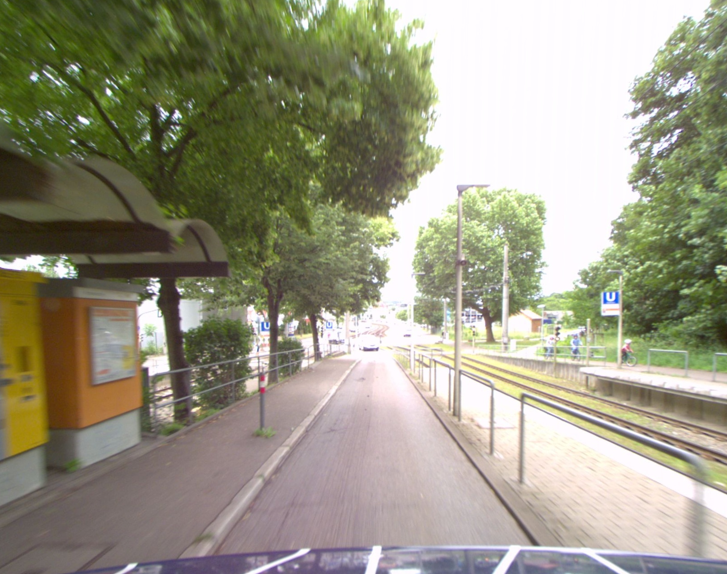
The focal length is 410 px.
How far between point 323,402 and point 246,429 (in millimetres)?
3190

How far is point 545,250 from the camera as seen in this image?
5315 centimetres

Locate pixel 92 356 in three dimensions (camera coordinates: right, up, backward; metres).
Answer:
(-2.91, -0.76, -4.45)

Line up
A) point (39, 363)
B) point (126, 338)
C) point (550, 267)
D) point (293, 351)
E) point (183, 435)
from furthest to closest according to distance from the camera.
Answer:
point (550, 267) → point (293, 351) → point (183, 435) → point (126, 338) → point (39, 363)

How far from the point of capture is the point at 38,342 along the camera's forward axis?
13.5 feet

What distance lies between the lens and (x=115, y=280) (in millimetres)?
5336

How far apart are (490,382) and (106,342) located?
21.4 meters

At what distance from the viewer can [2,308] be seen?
3.52 metres

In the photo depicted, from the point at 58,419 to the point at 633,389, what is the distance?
16367 mm

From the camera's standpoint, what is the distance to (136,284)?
5.30 metres

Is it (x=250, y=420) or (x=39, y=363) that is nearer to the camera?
(x=39, y=363)

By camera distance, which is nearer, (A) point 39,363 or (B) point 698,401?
(A) point 39,363

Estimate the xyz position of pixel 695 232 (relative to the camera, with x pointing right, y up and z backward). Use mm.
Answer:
(12707, 2038, -15546)

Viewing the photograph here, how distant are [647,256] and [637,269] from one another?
32.2 inches

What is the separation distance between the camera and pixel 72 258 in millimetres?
3805

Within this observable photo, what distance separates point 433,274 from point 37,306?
2169 inches

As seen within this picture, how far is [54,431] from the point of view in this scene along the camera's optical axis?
408 centimetres

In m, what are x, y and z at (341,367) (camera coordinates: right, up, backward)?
(-1.02, -4.00, -19.82)

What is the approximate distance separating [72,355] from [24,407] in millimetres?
726

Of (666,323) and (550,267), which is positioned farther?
(550,267)

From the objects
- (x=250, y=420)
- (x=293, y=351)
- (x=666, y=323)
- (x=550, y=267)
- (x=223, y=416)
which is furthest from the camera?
(x=550, y=267)

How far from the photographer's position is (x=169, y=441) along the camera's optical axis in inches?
237

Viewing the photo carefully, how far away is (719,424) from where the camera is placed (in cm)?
1092
